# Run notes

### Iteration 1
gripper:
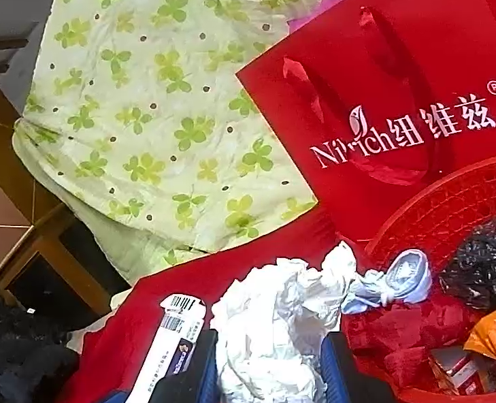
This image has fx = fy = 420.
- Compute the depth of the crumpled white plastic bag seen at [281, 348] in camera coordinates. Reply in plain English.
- I'd estimate 0.11 m.
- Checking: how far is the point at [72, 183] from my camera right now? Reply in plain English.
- About 1.31 m from the camera.

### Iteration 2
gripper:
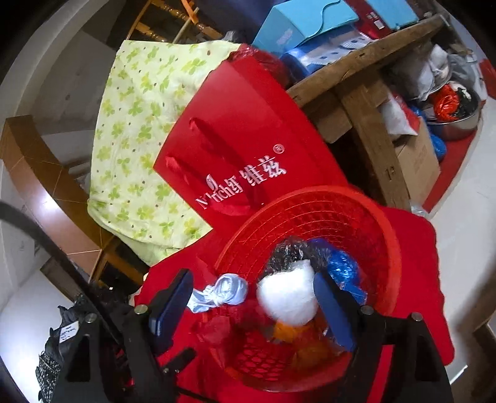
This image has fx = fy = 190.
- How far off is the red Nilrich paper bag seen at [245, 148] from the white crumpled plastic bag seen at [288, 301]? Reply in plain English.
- Around 0.21 m, point to point.
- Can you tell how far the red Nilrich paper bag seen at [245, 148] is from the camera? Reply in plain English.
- Roughly 0.26 m.
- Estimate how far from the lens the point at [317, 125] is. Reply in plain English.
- I'd estimate 0.35 m.
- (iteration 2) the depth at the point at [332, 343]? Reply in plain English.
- The depth is 0.14 m.
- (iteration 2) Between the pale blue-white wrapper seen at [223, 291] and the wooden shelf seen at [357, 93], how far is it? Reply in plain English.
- Straight line: 0.47 m.
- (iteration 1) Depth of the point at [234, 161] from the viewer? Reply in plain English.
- 1.22 m.
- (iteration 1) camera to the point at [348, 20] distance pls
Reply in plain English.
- Maybe 0.37 m.
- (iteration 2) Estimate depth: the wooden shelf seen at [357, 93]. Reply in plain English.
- Looks like 0.31 m.
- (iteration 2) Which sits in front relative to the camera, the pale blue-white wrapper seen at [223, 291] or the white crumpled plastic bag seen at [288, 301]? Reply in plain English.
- The white crumpled plastic bag is closest.
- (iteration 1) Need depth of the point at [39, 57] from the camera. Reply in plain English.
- I'd say 1.31 m.
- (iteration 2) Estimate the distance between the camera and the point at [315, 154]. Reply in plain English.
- It's 0.23 m away.
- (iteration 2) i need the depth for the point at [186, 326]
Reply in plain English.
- I'd estimate 0.47 m.
